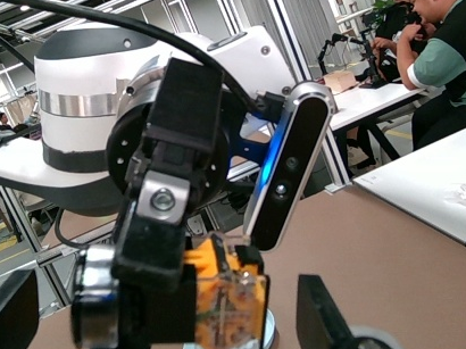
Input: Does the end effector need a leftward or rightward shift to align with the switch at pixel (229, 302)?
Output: Right
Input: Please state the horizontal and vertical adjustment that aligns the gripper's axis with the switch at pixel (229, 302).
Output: 24 mm right / 24 mm down
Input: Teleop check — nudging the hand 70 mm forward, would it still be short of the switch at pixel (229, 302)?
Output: No
